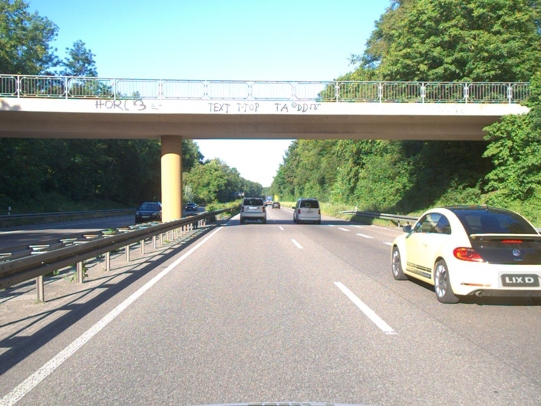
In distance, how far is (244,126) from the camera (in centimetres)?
2769

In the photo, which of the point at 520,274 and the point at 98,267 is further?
the point at 98,267

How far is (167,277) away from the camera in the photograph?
10.9 m

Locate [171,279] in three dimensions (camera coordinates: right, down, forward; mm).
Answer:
(-1916, 1408, 10512)

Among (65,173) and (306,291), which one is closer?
(306,291)

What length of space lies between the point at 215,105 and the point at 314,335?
20349mm

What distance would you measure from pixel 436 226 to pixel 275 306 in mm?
3424

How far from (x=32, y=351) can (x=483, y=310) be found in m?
5.64

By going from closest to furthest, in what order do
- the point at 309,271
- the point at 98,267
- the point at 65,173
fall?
the point at 309,271, the point at 98,267, the point at 65,173

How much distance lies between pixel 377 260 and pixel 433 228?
198 inches

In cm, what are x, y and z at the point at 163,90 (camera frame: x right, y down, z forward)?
(-499, -502, 2542)

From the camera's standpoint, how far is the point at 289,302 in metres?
8.41

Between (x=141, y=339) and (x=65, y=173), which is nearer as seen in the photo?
(x=141, y=339)

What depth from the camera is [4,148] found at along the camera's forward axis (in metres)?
39.8

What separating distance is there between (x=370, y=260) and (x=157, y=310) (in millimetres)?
8091

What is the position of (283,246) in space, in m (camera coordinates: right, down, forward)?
(0.45, 1.42, 18.74)

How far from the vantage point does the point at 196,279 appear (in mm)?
10663

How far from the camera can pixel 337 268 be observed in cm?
1275

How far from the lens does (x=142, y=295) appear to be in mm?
8831

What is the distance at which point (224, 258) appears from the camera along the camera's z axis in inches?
575

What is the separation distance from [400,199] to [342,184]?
88.3 ft

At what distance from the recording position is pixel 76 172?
61.8m

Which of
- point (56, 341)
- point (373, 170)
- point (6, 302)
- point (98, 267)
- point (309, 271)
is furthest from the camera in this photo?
point (373, 170)
